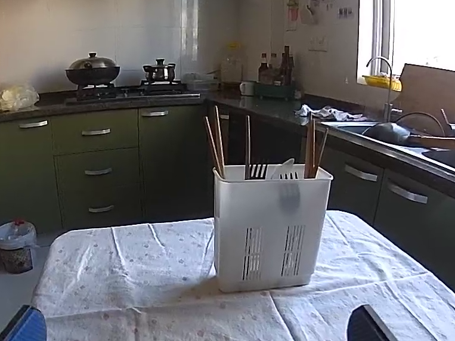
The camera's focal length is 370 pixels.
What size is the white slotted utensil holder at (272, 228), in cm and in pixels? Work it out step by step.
Physical size ≈ 16.5 cm
Edge pixels: (273, 165), (273, 288)
Size in pixels = 288 − 165 = 123 px
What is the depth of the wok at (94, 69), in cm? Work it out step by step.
Physical size ≈ 22.7 cm
Edge pixels: (78, 86), (107, 57)
Size in pixels = √((107 − 78)² + (86 − 57)²) = 41 px
Distance = focal length × physical size ÷ size in pixels = 370 × 22.7 ÷ 41 = 204.9 cm
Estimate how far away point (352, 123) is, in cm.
133.4
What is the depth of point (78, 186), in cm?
195.8
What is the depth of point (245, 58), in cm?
245.1
